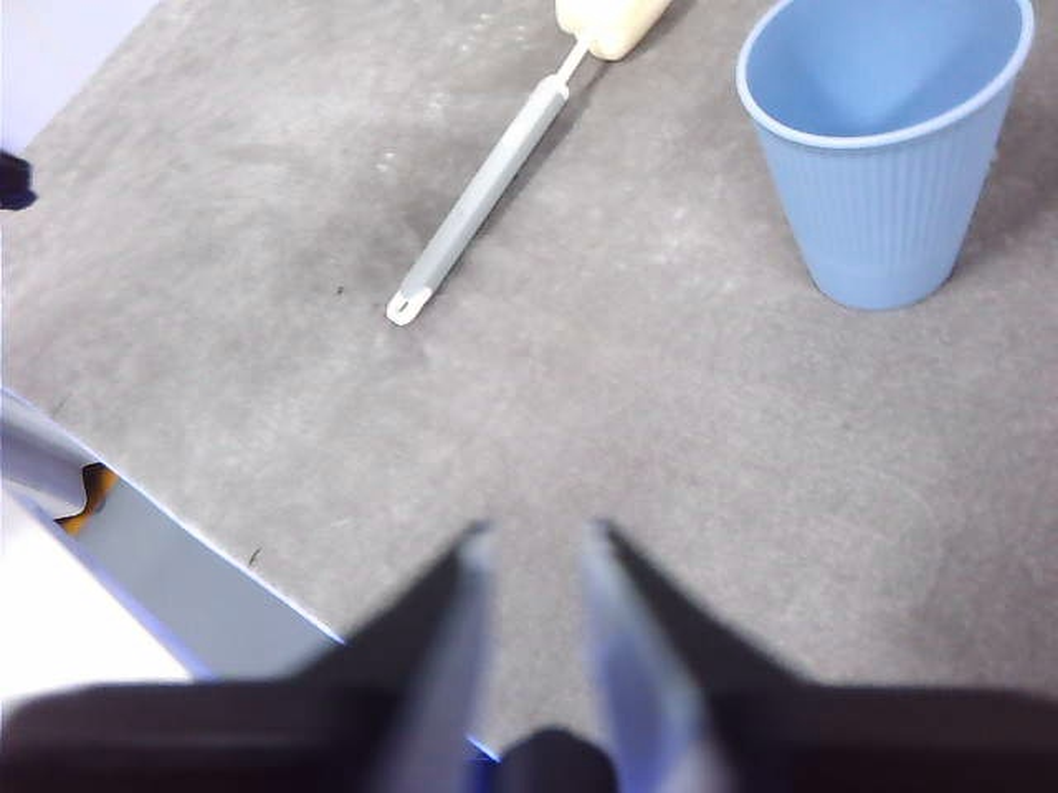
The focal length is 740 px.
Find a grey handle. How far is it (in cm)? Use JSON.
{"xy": [549, 98], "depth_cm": 41.1}
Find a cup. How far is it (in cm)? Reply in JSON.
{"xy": [876, 99], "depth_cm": 28.0}
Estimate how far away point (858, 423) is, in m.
0.28
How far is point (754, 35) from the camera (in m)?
0.25
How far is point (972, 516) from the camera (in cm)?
25.4
